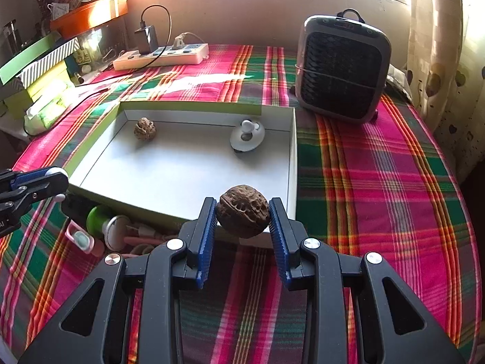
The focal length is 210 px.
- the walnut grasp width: 0.03 m.
